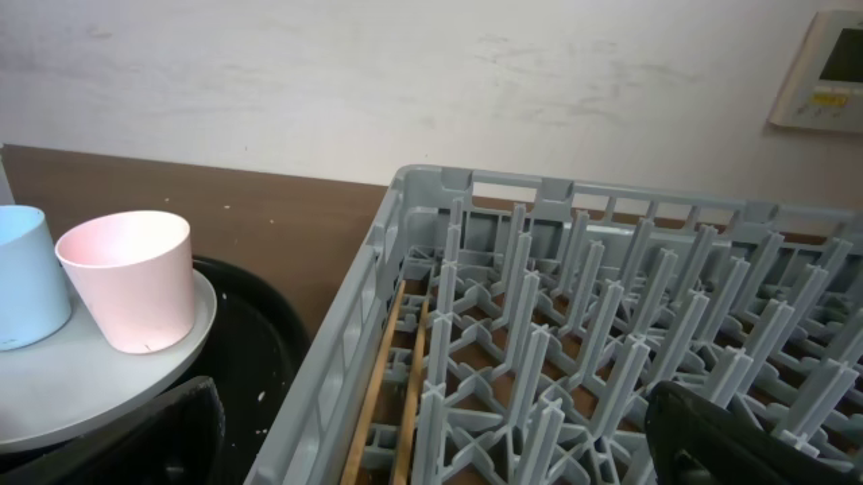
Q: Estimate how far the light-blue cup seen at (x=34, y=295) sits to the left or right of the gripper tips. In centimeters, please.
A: To line the gripper up with the light-blue cup seen at (x=34, y=295), it needs to move 27.8 cm left.
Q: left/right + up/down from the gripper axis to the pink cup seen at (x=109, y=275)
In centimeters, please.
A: The alignment correction needed for the pink cup seen at (x=109, y=275) in the gripper's frame is 19.5 cm left and 5.8 cm down.
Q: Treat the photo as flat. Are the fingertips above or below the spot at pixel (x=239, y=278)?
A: In the photo, the fingertips are below the spot at pixel (x=239, y=278).
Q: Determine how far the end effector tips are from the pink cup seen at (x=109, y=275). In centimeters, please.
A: Measured at the fingertips, my distance to the pink cup seen at (x=109, y=275) is 25.8 cm.
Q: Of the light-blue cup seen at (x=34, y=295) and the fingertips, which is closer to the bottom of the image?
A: The fingertips are closer to the bottom edge than the light-blue cup seen at (x=34, y=295).
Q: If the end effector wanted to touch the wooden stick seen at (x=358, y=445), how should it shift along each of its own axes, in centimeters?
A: Measured from the fingertips in the gripper's frame, the wooden stick seen at (x=358, y=445) lies 4.0 cm left, 13.8 cm down and 10.6 cm forward.
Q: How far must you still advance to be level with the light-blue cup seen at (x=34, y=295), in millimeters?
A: The approach depth from the fingertips to the light-blue cup seen at (x=34, y=295) is about 188 mm.
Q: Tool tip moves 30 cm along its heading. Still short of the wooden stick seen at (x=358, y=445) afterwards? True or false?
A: False
